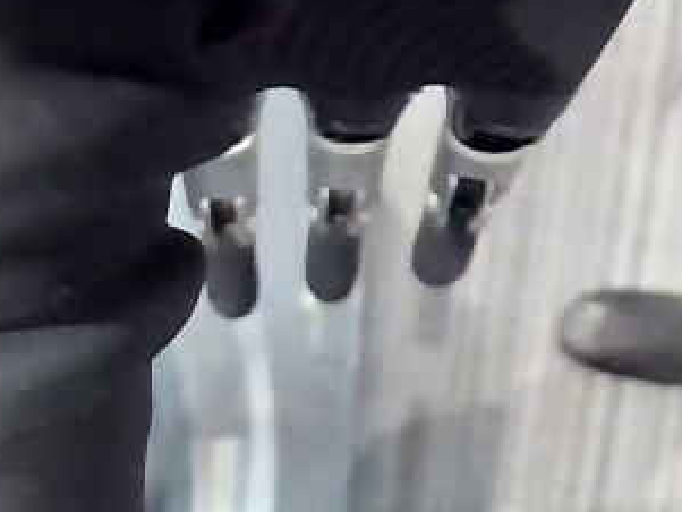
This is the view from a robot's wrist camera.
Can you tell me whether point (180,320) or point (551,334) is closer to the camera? point (180,320)
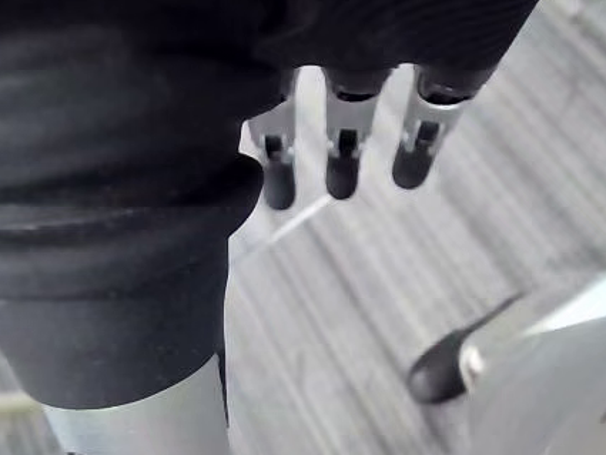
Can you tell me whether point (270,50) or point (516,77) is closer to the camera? point (270,50)
